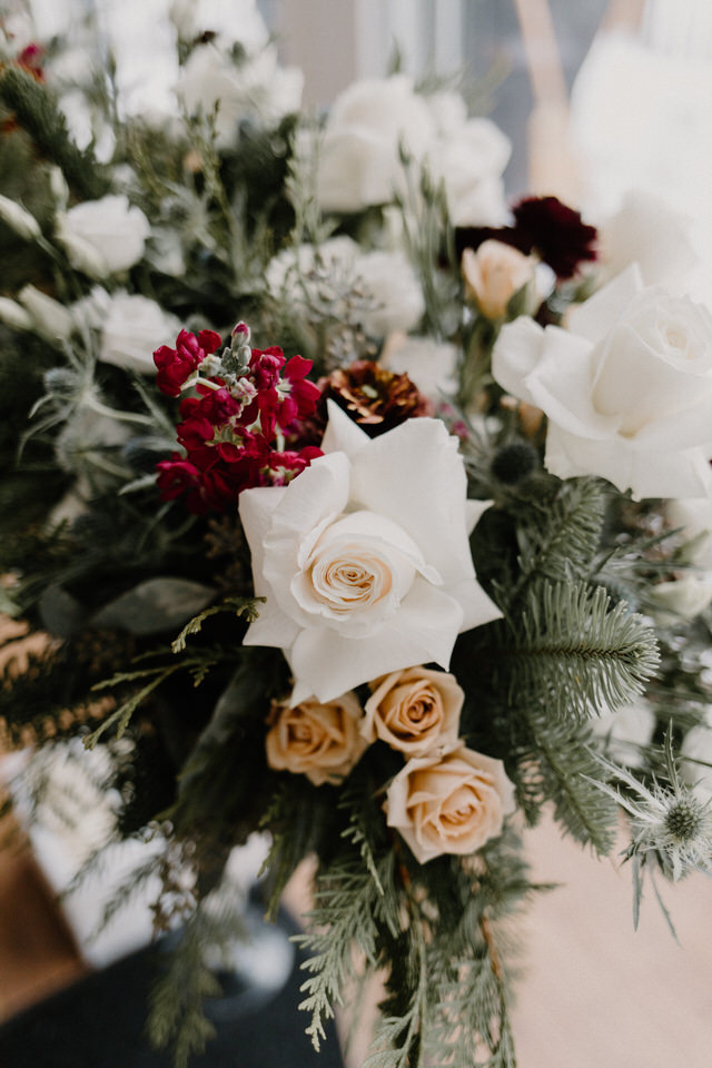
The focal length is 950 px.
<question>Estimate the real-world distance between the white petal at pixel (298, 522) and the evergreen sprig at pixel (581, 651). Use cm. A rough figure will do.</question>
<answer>11 cm</answer>
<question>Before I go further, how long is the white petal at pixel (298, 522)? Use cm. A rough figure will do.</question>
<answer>5 cm</answer>
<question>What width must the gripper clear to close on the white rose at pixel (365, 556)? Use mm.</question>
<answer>96 mm</answer>
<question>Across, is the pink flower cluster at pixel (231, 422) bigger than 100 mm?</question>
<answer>no</answer>
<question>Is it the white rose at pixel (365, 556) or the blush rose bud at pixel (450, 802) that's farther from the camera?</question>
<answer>the blush rose bud</answer>
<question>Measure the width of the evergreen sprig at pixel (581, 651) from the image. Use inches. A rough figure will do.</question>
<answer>2 in</answer>
